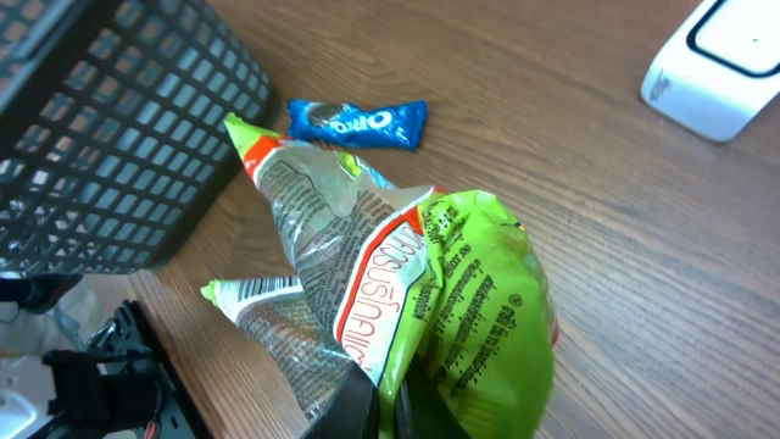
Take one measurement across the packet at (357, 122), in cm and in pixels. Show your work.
True size ≈ 4.7 cm
Edge pixels: (357, 107), (357, 146)
Apparent size = 146 - 107 = 39 px
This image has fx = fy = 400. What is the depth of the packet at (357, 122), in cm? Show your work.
Depth = focal length × true size / apparent size = 400 × 4.7 / 39 = 48.2 cm
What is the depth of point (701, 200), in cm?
34.4
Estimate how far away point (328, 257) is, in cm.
10.5
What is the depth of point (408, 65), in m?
0.513
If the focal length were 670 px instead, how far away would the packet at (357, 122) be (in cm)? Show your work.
Depth = focal length × true size / apparent size = 670 × 4.7 / 39 = 80.7 cm
